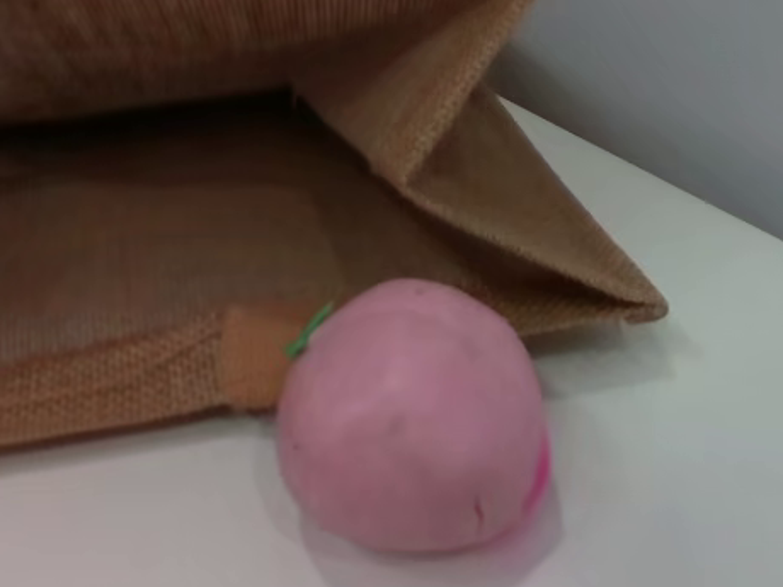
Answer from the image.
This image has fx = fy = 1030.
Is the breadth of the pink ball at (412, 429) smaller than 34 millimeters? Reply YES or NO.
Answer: NO
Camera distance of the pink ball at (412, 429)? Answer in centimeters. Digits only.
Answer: 21.3
